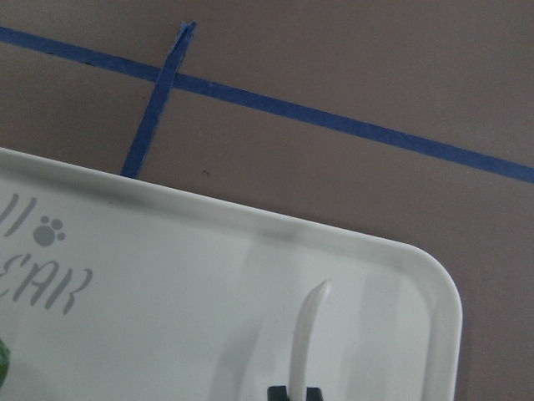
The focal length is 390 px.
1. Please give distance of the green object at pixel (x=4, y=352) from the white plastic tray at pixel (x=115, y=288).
0.060 meters
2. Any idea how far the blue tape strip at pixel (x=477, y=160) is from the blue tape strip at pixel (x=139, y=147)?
0.197 meters
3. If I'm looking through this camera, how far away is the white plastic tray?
0.199 meters
